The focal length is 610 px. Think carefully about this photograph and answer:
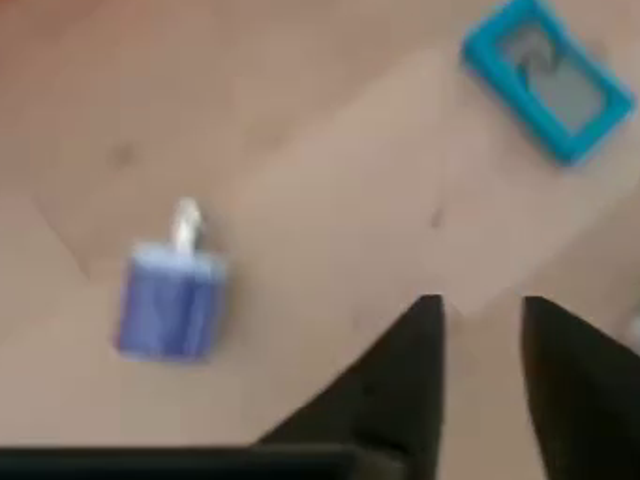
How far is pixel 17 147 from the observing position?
24.0cm

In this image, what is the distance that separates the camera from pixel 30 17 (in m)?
0.244

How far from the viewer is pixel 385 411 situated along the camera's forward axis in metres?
0.066

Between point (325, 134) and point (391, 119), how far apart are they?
2.6 centimetres

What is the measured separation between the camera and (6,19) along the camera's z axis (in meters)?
0.244

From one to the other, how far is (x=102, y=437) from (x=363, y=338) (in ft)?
0.312

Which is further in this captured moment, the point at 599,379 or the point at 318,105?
the point at 318,105

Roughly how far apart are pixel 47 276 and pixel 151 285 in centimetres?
5.9

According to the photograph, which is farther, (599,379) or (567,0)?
(567,0)

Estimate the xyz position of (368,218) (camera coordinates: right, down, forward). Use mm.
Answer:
(19, -8, 227)

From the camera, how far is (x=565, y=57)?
0.700 ft

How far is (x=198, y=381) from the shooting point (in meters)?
0.227

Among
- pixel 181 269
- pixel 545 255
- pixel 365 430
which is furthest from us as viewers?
pixel 545 255

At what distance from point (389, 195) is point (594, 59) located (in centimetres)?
9.9

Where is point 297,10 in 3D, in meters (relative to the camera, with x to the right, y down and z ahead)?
(-0.008, -0.089, 0.236)

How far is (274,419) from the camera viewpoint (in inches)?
8.78

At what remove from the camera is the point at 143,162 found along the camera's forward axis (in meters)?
0.235

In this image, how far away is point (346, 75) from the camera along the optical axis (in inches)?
9.14

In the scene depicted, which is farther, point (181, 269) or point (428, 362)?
point (181, 269)

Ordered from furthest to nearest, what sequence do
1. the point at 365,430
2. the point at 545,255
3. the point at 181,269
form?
the point at 545,255, the point at 181,269, the point at 365,430

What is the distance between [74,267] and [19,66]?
0.078 metres

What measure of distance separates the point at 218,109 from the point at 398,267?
90 millimetres

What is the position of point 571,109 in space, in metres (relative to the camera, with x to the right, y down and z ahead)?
(0.093, -0.049, 0.213)
